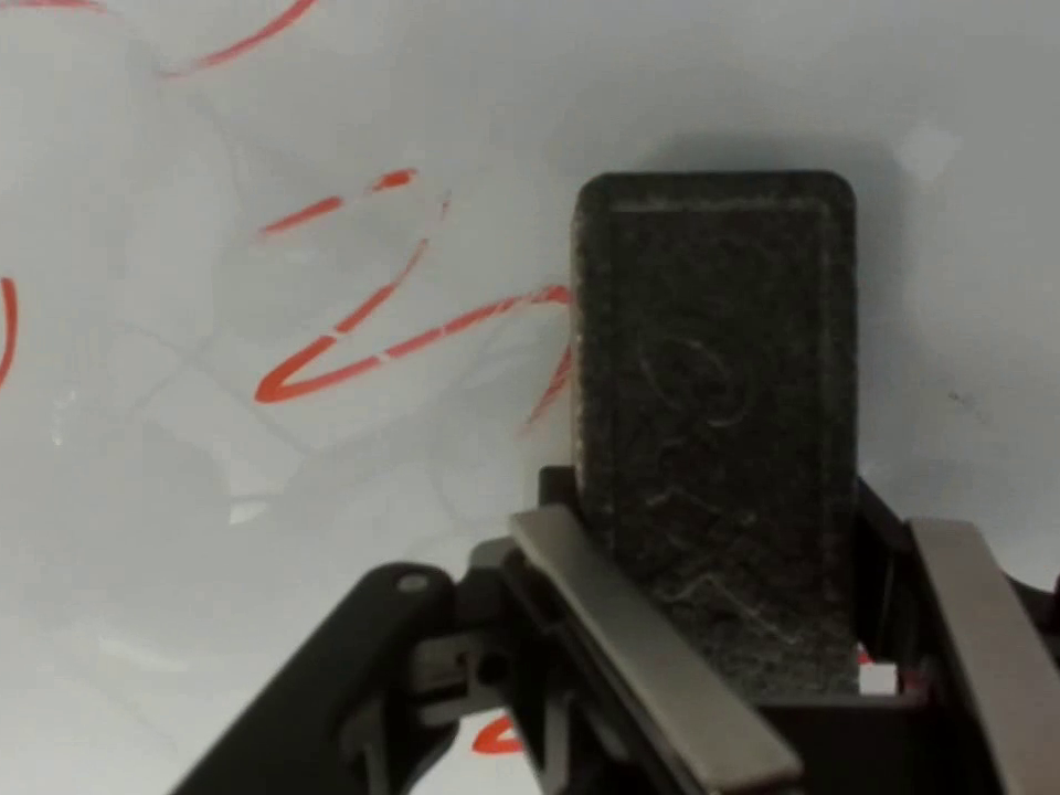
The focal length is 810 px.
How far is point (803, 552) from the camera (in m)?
0.138
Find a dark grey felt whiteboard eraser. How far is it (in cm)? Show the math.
Position in the image: (712, 252)
Edges: (574, 438), (856, 435)
Apparent size = sqrt((856 - 574)^2 + (438 - 435)^2) = 282 px
Actual size: about 4.8 cm
Distance = focal length * actual size / apparent size = 810 * 4.8 / 282 = 13.8 cm
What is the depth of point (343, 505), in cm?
18.9
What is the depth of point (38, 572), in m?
0.203
